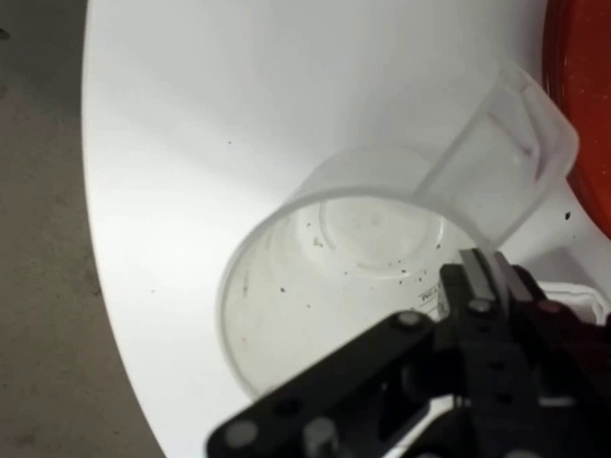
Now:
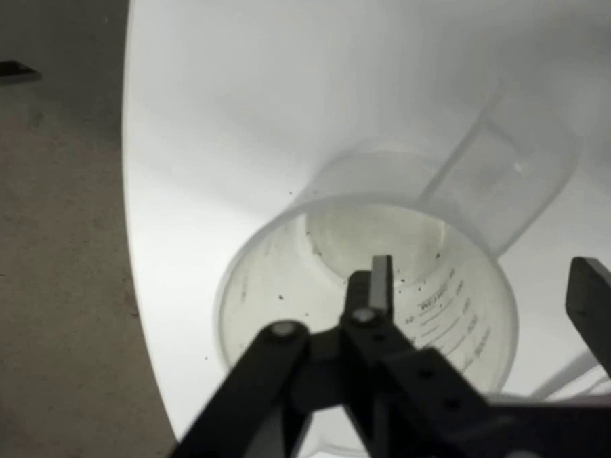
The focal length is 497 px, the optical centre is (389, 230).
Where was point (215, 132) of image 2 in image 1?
[162, 86]
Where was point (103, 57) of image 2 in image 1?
[71, 34]
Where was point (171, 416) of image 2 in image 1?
[117, 346]
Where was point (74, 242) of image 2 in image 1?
[36, 217]
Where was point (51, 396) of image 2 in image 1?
[6, 373]
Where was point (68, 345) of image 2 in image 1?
[25, 321]
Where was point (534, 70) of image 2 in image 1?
[434, 45]
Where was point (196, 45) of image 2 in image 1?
[147, 8]
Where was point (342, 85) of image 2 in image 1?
[273, 50]
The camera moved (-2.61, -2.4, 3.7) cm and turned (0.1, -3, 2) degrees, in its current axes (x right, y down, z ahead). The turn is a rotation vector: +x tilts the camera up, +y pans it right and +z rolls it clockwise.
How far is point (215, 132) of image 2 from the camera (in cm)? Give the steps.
Match in image 1: (162, 86)
Lens distortion: small
Corrected for the turn = (162, 86) rotated by (-0.1, 3, -2) degrees = (188, 98)
Shift in y = 98 − 132 = -34 px
Pixels from centre = 98 − 230 = -132 px
Depth = (focal length × move down − pixels from centre × move ahead) / shift = (497 × (-2.4) − (-132) × 3.7) / (-34) = (-1192.8 − (-488.4)) / (-34) = -704.4 / (-34) = 20.7 cm
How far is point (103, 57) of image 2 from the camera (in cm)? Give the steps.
Match in image 1: (71, 34)
Lens distortion: small
Corrected for the turn = (71, 34) rotated by (-0.1, 3, -2) degrees = (100, 52)
Shift in y = 52 − 57 = -5 px, too small to triangulate
Depth by eye ≈ 93.5 cm
